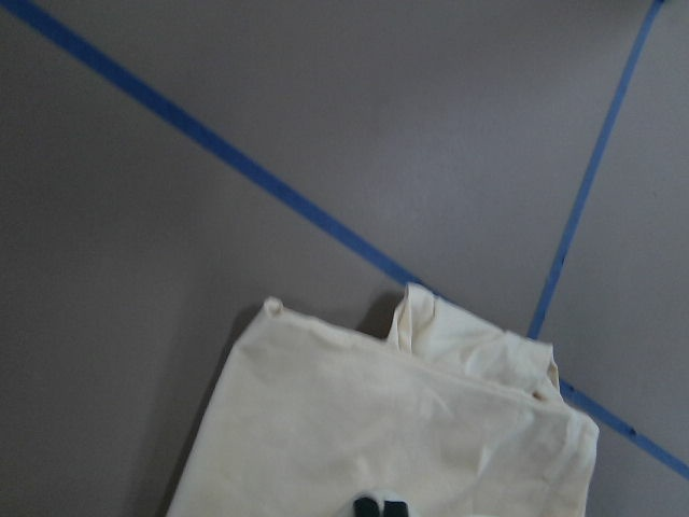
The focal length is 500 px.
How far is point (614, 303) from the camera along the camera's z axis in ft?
1.316

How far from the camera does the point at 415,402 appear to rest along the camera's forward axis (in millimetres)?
281

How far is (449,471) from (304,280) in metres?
0.139

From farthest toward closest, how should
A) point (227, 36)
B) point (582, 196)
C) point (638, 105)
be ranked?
1. point (638, 105)
2. point (582, 196)
3. point (227, 36)

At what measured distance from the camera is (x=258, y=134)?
0.280 meters

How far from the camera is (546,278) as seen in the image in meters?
0.367

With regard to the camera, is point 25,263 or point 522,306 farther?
point 522,306

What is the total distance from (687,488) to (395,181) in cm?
38.6

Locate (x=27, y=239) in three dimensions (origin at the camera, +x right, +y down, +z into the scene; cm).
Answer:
(-14.7, -1.0, 23.1)

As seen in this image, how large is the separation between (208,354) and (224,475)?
60 millimetres

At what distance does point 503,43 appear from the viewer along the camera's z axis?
1.188 ft

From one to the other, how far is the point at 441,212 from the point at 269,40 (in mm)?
149

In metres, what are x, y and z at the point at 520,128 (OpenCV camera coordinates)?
(0.128, -0.097, 0.365)

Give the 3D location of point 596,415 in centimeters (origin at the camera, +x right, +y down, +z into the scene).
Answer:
(19.4, 11.8, 38.5)

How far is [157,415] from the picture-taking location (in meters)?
0.251

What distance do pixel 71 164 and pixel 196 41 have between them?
0.091m

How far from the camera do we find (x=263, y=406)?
0.258m

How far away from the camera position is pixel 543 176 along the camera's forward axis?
37.3 centimetres

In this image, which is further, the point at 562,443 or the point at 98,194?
the point at 562,443

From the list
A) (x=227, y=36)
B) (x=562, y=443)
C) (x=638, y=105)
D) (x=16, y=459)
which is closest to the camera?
(x=16, y=459)

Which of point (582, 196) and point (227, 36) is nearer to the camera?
point (227, 36)

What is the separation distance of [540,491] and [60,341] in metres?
0.293

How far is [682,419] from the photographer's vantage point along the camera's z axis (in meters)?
0.433
